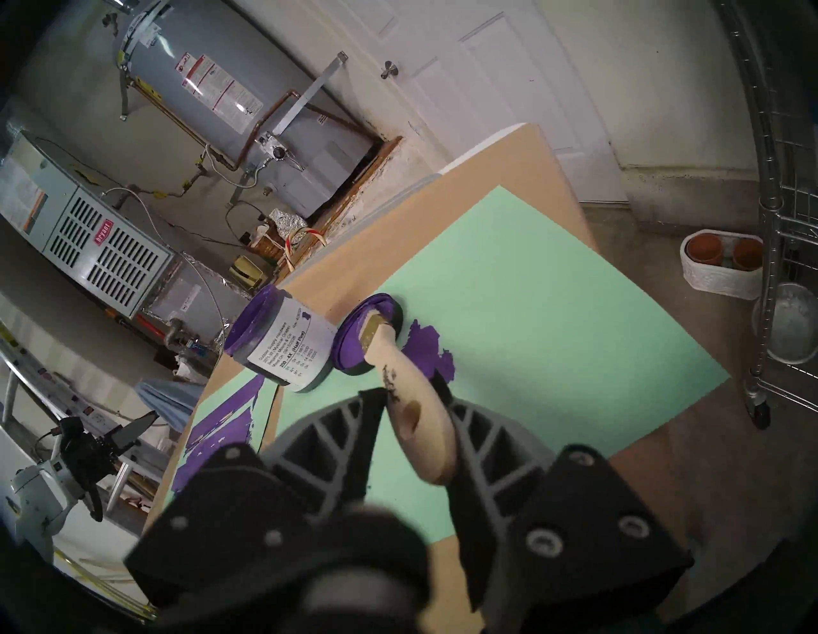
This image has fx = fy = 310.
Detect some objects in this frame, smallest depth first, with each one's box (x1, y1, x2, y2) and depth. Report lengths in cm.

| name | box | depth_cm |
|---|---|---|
| green paper sheet | [278, 187, 728, 543] | 14.9 |
| purple paint jar | [225, 284, 337, 392] | 23.5 |
| purple jar lid | [331, 293, 403, 375] | 25.1 |
| purple jar lid | [224, 284, 279, 356] | 28.1 |
| green paper sheet | [165, 368, 278, 507] | 31.4 |
| terracotta pot | [686, 233, 723, 266] | 70.8 |
| white door | [318, 0, 627, 201] | 98.4 |
| gray water heater | [116, 0, 377, 217] | 116.7 |

